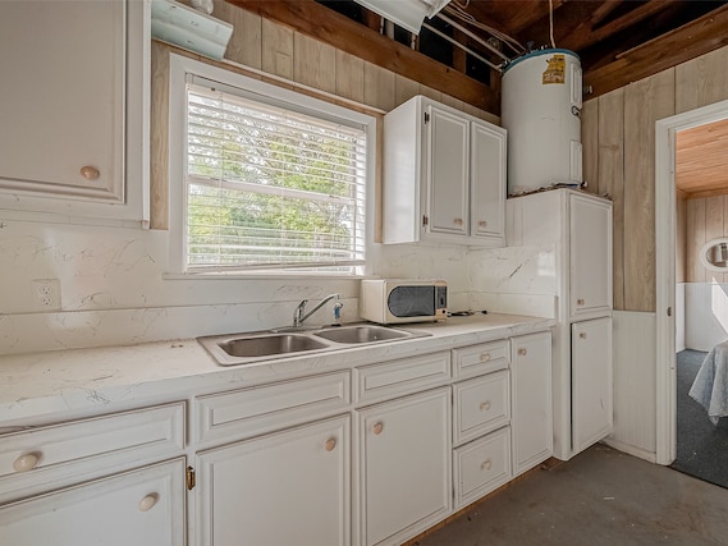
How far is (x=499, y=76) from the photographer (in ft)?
9.40

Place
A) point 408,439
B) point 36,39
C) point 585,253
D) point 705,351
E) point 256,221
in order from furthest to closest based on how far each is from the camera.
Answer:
point 705,351 → point 585,253 → point 256,221 → point 408,439 → point 36,39

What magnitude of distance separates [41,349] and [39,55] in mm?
990

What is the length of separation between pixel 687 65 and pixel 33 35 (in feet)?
10.3

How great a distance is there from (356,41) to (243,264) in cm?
145

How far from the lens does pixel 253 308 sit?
183 centimetres

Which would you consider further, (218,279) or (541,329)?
(541,329)

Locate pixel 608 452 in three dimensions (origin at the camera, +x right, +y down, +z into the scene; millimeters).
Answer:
(1676, 1226, 2403)

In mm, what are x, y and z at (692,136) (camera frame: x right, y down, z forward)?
(3032, -1260, 3197)

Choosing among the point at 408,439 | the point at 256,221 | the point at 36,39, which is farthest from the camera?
the point at 256,221

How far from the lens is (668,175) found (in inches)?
87.8

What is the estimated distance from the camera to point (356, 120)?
7.09 feet

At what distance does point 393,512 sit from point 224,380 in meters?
0.94

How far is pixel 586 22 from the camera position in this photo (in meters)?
2.48

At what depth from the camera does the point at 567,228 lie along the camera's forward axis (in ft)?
6.95

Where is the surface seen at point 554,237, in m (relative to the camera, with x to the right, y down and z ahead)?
(1.16, -0.22, 2.14)

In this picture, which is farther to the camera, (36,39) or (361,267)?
(361,267)

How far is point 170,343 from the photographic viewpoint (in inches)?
61.4

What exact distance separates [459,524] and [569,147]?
2362 mm

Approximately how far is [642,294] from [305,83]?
8.16ft

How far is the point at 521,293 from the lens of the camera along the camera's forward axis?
7.68 ft

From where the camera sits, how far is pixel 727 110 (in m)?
1.97

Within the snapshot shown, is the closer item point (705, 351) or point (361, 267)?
point (361, 267)
